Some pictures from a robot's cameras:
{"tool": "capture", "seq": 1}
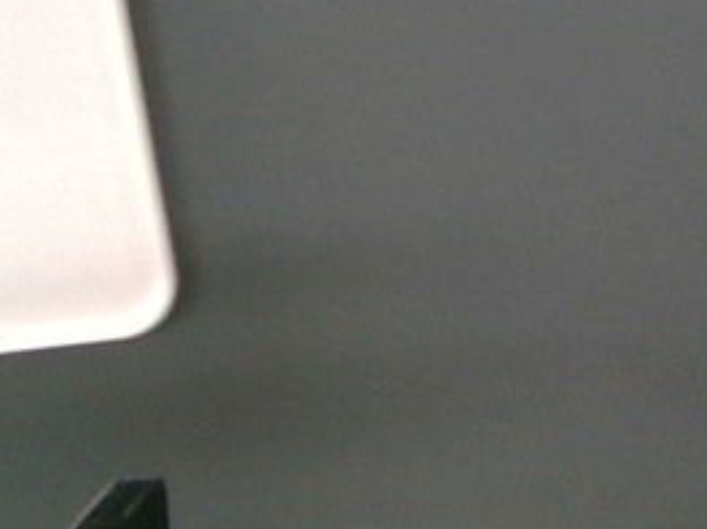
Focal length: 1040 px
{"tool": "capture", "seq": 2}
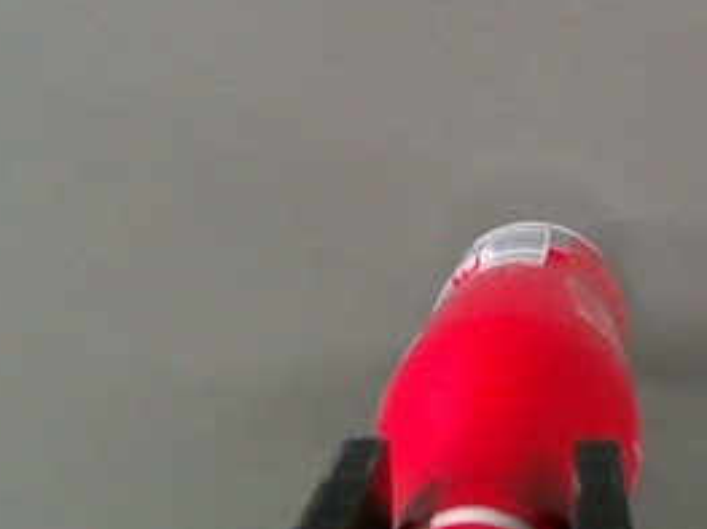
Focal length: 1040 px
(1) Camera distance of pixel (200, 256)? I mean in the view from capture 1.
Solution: About 58.8 cm.
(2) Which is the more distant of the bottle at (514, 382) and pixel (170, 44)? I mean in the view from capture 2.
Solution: pixel (170, 44)
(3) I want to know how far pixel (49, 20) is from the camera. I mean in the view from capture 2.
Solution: Estimated at 34.8 cm.
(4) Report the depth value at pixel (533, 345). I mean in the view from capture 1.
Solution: It's 59.3 cm away.
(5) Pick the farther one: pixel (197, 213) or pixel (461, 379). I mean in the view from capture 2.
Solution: It would be pixel (197, 213).
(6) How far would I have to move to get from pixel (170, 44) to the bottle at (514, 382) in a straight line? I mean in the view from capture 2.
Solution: ~20.5 cm
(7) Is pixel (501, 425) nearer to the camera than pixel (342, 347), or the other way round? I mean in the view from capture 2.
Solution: Should be pixel (501, 425).
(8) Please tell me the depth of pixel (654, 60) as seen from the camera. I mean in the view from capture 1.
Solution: It's about 53.6 cm away.
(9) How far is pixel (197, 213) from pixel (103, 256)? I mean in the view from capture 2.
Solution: Roughly 3.8 cm.
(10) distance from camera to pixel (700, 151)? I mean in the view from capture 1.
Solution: About 55.0 cm.
